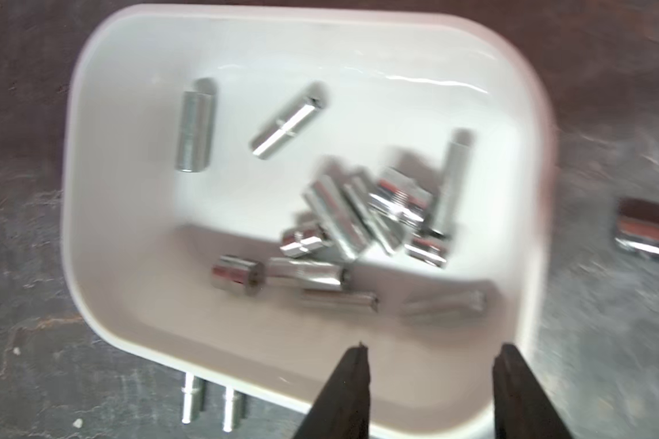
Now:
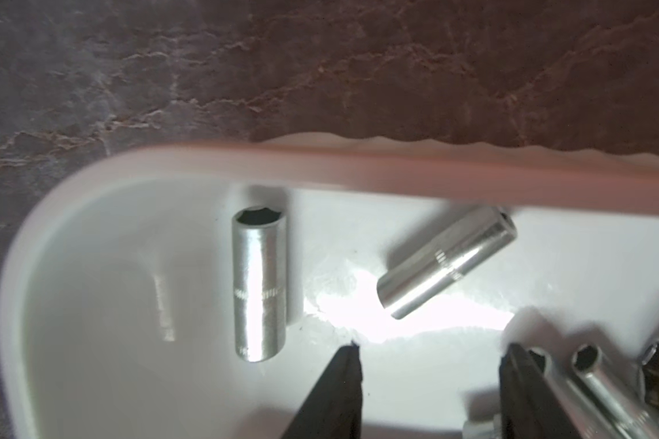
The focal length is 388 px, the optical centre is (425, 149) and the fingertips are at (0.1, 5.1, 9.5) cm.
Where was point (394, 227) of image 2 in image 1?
[263, 115]
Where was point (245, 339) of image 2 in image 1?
[180, 156]
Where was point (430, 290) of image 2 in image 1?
[276, 141]
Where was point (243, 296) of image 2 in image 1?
[183, 131]
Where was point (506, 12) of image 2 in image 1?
out of view
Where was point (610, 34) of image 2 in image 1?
[368, 4]
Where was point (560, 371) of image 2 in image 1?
[336, 187]
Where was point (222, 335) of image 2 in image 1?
[172, 160]
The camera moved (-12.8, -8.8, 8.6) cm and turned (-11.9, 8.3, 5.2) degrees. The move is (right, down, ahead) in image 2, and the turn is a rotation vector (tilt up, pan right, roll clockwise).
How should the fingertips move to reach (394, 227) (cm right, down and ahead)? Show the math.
Same point in image 1: (263, 115)
Lens distortion: small
Corrected for the turn = (263, 115) rotated by (11.9, -8.3, -5.2) degrees = (177, 45)
Parallax in x = 177 - 394 = -217 px
Pixels from centre = 177 - 425 = -248 px
Depth = (focal length * move right - pixels from centre * move ahead) / parallax = (388 * (-12.8) - (-248) * 8.6) / (-217) = (-4966.4 - (-2132.8)) / (-217) = -2833.6 / (-217) = 13.1 cm
Right of the camera = (x - centre x) * depth / focal length = (394 - 425) * 13.1 / 388 = -1.0 cm
Down from the camera = (y - centre y) * depth / focal length = (227 - 149) * 13.1 / 388 = 2.6 cm
Offset = (right, down, depth) - fingertips = (-1.0, 2.6, 13.1) - (0.1, 5.1, 9.5) = (-1.1, -2.5, 3.6) cm
Would the fingertips close on that exact spot? no
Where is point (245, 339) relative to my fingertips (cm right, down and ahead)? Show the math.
Same point in image 1: (180, 156)
Lens distortion: small
Corrected for the turn = (180, 156) rotated by (11.9, -8.3, -5.2) degrees = (87, 99)
Parallax in y = 99 - 339 = -240 px
Pixels from centre = 99 - 149 = -50 px
Depth = (focal length * move down - pixels from centre * move ahead) / parallax = (388 * (-8.8) - (-50) * 8.6) / (-240) = (-3414.4 - (-430)) / (-240) = -2984.4 / (-240) = 12.4 cm
Right of the camera ≈ -5.8 cm
Down from the camera ≈ 5.7 cm
Offset = (right, down, depth) - fingertips = (-5.8, 5.7, 12.4) - (0.1, 5.1, 9.5) = (-5.9, 0.6, 2.9) cm
Would the fingertips close on that exact spot? no
